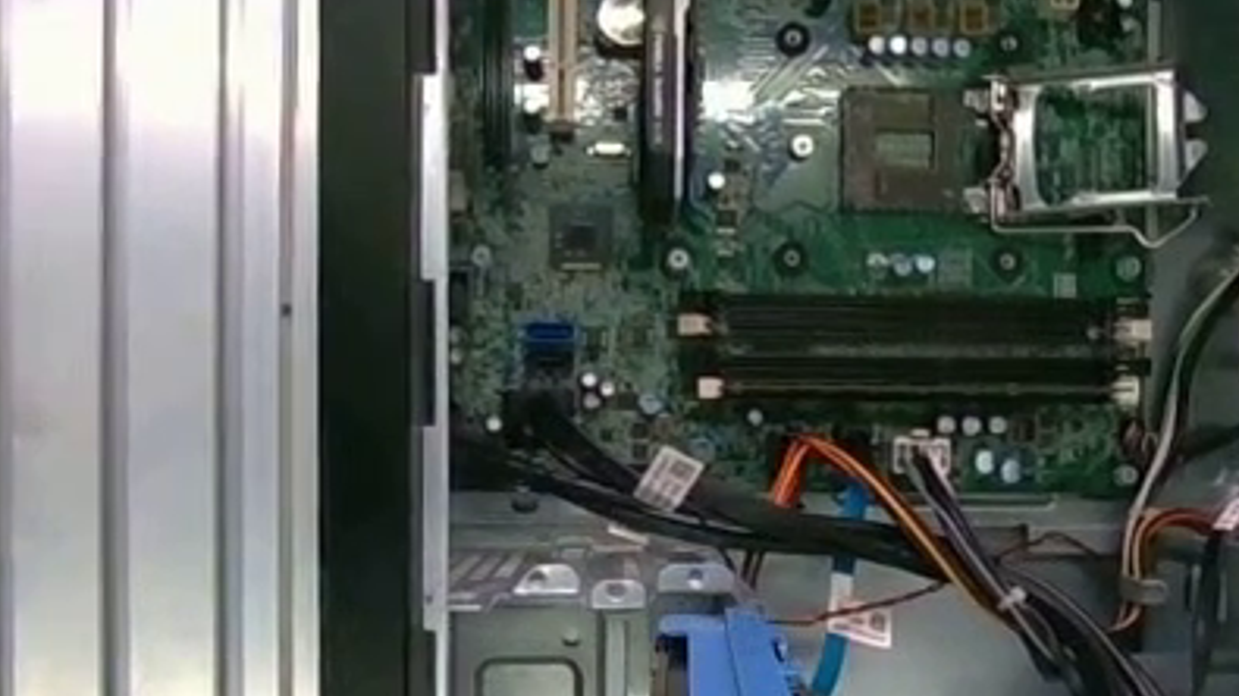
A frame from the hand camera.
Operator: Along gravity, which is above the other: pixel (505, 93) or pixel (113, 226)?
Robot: pixel (505, 93)
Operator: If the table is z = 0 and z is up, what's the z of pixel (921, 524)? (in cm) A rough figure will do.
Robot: 7 centimeters
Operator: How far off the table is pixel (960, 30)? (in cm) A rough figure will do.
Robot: 2 centimeters
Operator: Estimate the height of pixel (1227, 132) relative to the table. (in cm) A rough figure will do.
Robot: 6 centimeters
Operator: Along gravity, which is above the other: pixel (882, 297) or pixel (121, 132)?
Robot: pixel (882, 297)
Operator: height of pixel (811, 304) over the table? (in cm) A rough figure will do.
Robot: 2 centimeters
